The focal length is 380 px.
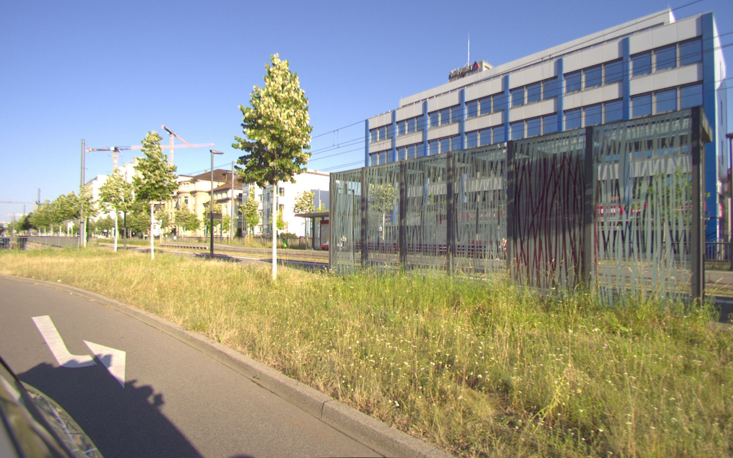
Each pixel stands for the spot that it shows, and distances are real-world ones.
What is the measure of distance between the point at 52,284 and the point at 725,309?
14.3 metres

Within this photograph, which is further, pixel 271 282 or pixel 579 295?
pixel 271 282

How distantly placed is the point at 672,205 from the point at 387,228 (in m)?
4.94

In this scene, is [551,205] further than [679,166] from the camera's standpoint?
Yes

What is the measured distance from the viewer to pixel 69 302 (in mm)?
8383

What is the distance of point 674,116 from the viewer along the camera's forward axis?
489 cm

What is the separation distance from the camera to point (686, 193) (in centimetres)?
477

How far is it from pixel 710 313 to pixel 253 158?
8.90 meters

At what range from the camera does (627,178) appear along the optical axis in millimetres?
5234

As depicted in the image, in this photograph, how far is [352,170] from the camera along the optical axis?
30.6 ft

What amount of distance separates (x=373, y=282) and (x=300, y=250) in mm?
25429

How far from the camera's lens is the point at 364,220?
29.6 feet

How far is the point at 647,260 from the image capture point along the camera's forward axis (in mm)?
5083

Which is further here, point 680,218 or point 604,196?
point 604,196

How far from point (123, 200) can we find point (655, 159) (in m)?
27.0

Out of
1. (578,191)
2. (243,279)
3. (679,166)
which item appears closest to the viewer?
(679,166)

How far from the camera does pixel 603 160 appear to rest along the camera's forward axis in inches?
213

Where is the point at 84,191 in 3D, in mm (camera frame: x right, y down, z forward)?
(-22705, -2915, 31267)

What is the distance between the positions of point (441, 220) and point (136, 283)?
7952mm

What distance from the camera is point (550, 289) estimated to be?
5855 millimetres

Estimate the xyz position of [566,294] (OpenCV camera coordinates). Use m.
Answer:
(3.14, 1.00, 5.80)

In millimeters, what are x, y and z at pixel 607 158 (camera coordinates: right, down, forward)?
(3496, -954, 5409)

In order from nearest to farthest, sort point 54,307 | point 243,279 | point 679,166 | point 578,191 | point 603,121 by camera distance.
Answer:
point 679,166 → point 603,121 → point 578,191 → point 54,307 → point 243,279
